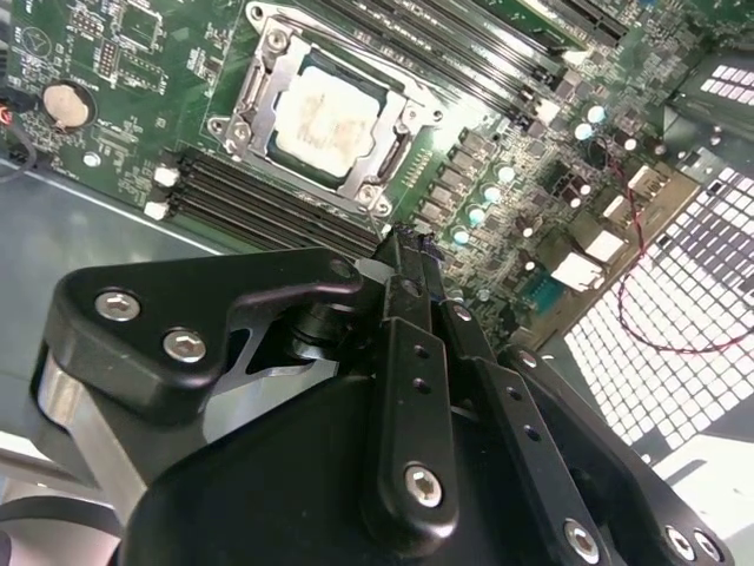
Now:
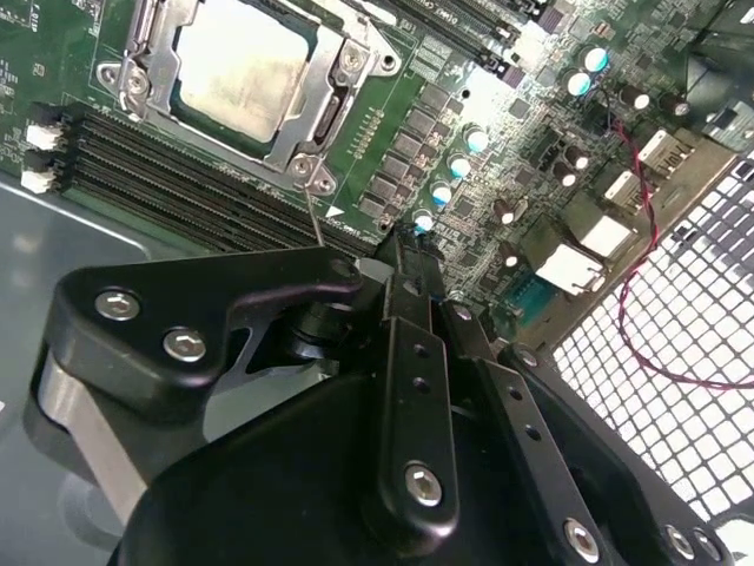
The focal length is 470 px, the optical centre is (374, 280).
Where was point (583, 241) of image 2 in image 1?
[587, 249]
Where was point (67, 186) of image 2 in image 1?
[176, 213]
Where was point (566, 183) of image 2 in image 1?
[573, 205]
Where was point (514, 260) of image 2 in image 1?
[532, 264]
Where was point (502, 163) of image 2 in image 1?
[522, 189]
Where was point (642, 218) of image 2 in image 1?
[632, 232]
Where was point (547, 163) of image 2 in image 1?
[559, 190]
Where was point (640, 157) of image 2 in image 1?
[629, 185]
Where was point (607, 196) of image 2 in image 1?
[604, 214]
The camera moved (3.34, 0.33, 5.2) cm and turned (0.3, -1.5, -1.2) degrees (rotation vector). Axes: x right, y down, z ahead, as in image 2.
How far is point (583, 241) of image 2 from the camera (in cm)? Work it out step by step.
Same point in image 1: (587, 249)
Lens distortion: small
Without the rotation = (587, 249) rotated by (-0.3, 1.5, 1.2) degrees = (603, 256)
Parallax in x = 603 - 583 = 20 px
Pixels from centre = 603 - 374 = 229 px
Depth = (focal length * move right - pixels from centre * move ahead) / parallax = (470 * 3.34 - 229 * 5.2) / 20 = (1569.8 - 1190.8) / 20 = 379 / 20 = 18.9 cm
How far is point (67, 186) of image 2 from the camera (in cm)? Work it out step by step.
Same point in image 1: (176, 213)
Lens distortion: small
Without the rotation = (176, 213) rotated by (-0.3, 1.5, 1.2) degrees = (192, 212)
Parallax in x = 192 - 67 = 125 px
Pixels from centre = 192 - 374 = -182 px
Depth = (focal length * move right - pixels from centre * move ahead) / parallax = (470 * 3.34 - (-182) * 5.2) / 125 = (1569.8 - (-946.4)) / 125 = 2516.2 / 125 = 20.1 cm
